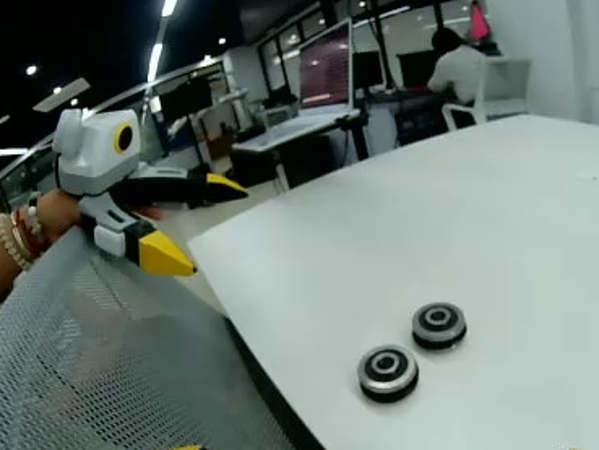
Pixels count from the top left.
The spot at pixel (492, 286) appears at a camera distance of 28.1 cm.
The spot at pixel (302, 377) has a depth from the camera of 25.7 cm.
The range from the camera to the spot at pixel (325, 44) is 83.9 cm.
